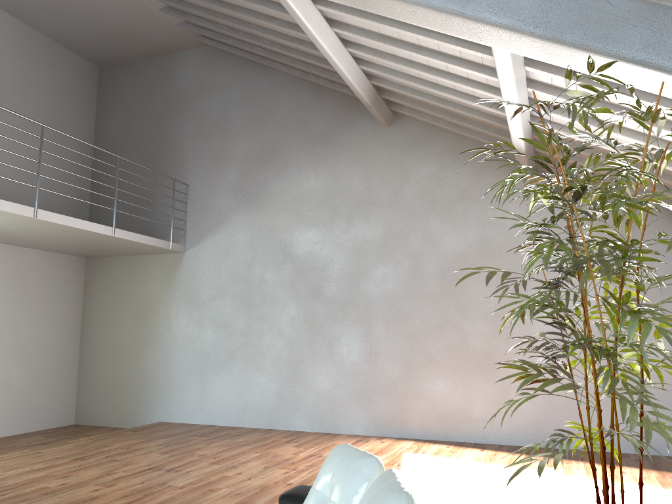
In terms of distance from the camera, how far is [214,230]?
8689 mm

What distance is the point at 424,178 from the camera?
7.66 meters

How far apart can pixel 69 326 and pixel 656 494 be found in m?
8.10

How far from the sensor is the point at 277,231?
8320mm

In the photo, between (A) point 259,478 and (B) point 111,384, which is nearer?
(A) point 259,478

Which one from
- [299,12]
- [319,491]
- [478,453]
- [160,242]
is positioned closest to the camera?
[319,491]

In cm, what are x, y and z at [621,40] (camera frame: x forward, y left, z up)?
(274, -135, 100)

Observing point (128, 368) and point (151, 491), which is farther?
point (128, 368)

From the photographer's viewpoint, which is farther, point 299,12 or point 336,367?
point 336,367

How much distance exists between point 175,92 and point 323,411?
5.48m

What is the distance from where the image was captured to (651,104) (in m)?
2.45

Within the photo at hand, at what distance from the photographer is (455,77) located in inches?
222

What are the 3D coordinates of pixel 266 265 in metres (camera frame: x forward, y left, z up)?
(8.31, 1.00, -0.19)

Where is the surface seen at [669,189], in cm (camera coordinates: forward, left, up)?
(233, -133, 25)

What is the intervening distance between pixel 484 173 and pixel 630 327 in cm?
545

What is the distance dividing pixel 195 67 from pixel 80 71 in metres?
1.99

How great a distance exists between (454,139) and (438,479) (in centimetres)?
429

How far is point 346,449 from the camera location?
8.24 ft

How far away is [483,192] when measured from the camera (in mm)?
7371

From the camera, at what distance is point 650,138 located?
16.3ft

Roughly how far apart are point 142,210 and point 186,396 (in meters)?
3.00

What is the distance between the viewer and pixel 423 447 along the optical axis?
6663mm

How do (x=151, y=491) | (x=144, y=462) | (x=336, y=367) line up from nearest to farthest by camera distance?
(x=151, y=491) < (x=144, y=462) < (x=336, y=367)
